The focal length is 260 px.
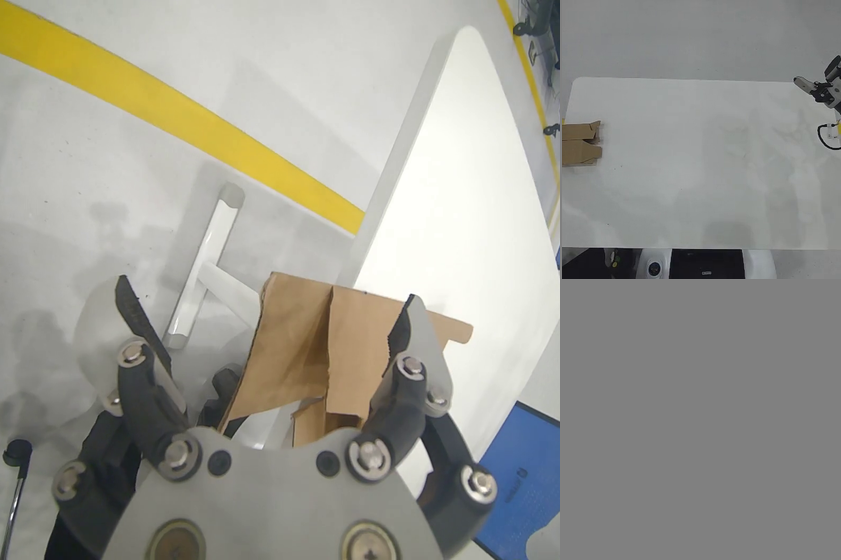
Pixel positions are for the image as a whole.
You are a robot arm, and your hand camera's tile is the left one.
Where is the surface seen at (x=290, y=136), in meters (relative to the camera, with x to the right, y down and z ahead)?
(0.033, -0.436, 0.767)

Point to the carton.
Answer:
(313,346)

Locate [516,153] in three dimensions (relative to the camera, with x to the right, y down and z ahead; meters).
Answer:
(0.223, -0.120, 0.227)

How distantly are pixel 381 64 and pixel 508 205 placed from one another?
37.24 inches

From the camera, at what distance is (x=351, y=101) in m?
0.851

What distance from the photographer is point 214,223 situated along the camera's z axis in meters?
0.685

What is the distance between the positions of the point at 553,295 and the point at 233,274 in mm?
816

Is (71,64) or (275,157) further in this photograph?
(275,157)

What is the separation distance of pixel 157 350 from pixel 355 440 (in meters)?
0.073

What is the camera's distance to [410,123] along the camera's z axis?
0.161 meters

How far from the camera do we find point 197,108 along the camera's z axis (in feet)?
2.027

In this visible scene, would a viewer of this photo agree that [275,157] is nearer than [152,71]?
No

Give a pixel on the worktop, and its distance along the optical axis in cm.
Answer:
(461, 211), 19.9 cm

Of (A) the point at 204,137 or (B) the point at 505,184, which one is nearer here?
(B) the point at 505,184

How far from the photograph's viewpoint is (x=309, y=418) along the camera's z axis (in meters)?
0.168

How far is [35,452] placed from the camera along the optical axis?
1.967ft

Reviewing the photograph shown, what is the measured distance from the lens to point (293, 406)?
17.6cm

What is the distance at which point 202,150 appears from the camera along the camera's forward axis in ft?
2.129

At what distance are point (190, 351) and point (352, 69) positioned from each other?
104.9 cm
